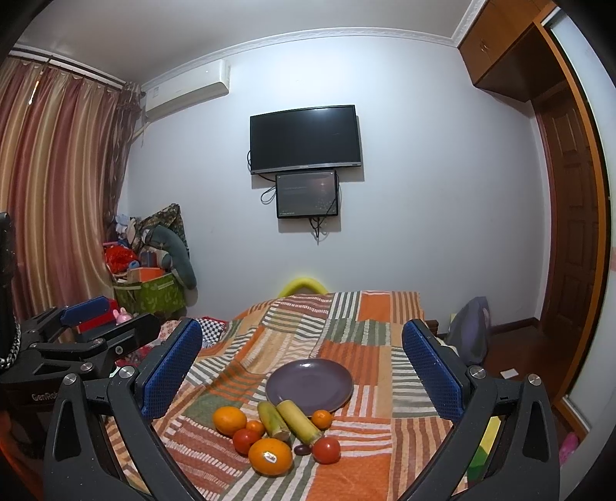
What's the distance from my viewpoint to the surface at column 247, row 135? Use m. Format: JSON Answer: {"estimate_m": 1.54}
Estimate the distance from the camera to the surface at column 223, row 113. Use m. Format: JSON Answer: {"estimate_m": 1.54}
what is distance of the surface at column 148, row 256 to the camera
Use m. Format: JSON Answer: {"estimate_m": 1.47}
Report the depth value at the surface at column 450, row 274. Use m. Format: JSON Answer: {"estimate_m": 1.44}
